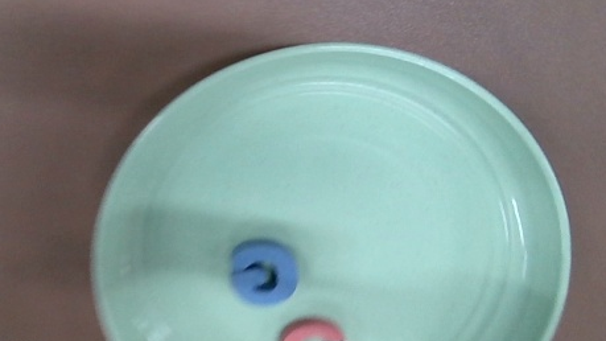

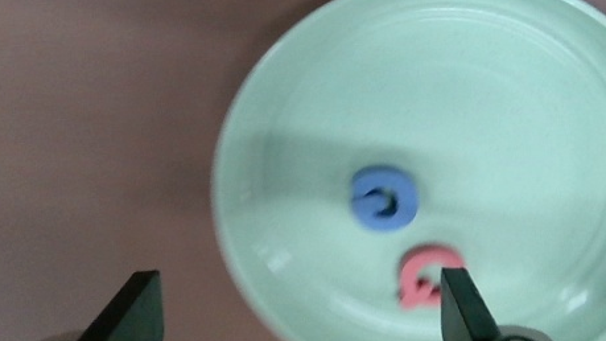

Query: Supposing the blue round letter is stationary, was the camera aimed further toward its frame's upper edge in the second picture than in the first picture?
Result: No.
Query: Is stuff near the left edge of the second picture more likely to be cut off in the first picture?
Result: Yes.
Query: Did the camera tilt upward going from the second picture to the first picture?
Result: Yes.
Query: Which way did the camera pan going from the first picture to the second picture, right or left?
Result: Left.
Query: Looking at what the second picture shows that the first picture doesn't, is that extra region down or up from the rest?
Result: Down.
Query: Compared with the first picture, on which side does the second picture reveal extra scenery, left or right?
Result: Left.
